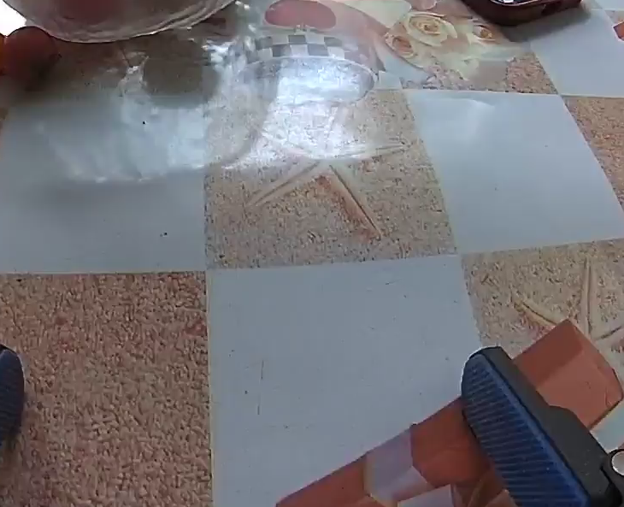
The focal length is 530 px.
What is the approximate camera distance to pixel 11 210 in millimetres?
130

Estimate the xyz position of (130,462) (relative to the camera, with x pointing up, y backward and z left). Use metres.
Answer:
(-0.046, -0.103, 0.038)

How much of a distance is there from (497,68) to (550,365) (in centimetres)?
11.5

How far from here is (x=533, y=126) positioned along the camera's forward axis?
17.0 centimetres

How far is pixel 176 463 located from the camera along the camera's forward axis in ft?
0.345

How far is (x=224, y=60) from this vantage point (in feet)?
0.557

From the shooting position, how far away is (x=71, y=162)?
0.463ft

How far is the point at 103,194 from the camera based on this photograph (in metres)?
0.137

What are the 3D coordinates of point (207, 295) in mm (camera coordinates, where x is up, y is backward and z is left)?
(-10, -126, 25)

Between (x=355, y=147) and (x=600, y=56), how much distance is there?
137 millimetres

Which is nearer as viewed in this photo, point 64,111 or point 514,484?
point 514,484

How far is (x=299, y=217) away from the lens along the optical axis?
5.53 inches

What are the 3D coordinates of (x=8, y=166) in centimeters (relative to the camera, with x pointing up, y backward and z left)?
(2.5, -13.7, 9.0)

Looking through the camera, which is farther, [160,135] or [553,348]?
[160,135]

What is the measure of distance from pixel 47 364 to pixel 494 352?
102mm

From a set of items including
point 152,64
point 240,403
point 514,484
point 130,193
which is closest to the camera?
point 514,484

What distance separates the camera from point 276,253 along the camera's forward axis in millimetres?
134

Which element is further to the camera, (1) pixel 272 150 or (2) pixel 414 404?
(1) pixel 272 150

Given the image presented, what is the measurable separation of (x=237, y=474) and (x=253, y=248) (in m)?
0.056

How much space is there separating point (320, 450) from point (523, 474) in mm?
44

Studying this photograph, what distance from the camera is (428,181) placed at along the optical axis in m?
0.152

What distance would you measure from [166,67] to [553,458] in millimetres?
158

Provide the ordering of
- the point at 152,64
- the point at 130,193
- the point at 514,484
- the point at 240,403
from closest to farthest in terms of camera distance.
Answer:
1. the point at 514,484
2. the point at 240,403
3. the point at 130,193
4. the point at 152,64
